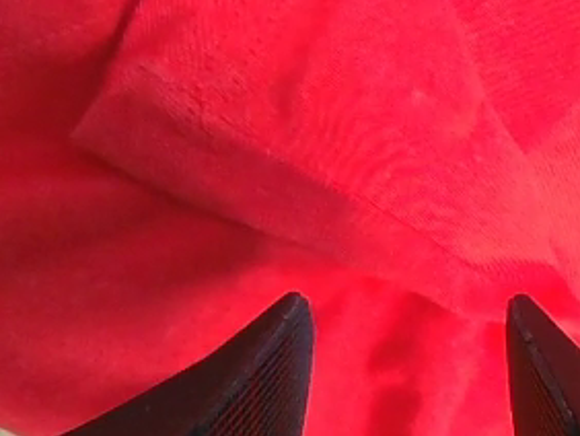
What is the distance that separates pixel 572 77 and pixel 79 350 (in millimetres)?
124

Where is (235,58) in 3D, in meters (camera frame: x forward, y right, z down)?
(0.150, -0.009, -0.029)

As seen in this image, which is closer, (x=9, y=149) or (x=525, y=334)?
(x=525, y=334)

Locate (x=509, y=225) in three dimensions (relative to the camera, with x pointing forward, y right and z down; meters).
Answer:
(0.187, 0.052, 0.002)

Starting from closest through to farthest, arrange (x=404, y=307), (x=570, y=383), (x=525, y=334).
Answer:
(x=570, y=383) < (x=525, y=334) < (x=404, y=307)

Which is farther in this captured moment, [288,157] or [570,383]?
[288,157]

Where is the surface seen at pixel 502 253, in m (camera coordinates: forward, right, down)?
(0.187, 0.051, 0.009)

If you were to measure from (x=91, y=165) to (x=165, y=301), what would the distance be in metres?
0.032

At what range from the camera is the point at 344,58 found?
15.8cm

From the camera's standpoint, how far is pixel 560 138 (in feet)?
0.639

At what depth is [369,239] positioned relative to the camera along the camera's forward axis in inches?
6.65

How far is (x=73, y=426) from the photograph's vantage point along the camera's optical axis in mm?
163

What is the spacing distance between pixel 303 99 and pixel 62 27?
0.044m

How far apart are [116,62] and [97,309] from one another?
0.047 metres

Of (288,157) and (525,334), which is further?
(288,157)

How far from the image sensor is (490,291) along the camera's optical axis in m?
0.187

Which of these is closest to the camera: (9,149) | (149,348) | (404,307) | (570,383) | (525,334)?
(570,383)

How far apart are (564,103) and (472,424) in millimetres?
93

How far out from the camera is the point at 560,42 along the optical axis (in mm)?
179

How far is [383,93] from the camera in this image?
0.163 meters

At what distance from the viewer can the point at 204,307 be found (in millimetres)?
170

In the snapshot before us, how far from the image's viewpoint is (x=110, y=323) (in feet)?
0.531

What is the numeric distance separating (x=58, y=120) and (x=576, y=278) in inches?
5.85
